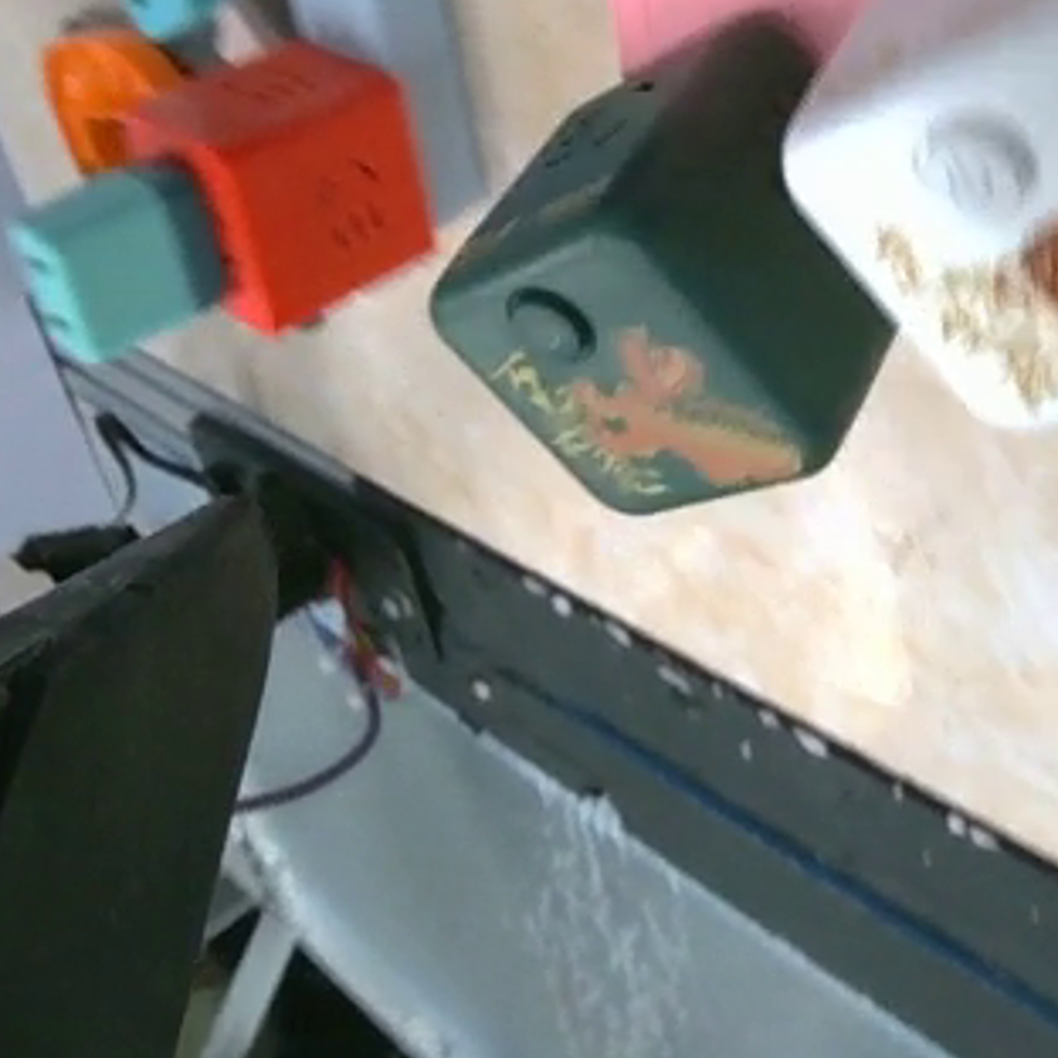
Operator: At what distance from the camera does the teal plug near (120,259) appear, in cm? No need to be exact.
Robot: ~38 centimeters
Operator: How wide is the teal plug near (120,259) from the gripper's point of view, in cm? No need to be exact.
Robot: ~5 centimeters
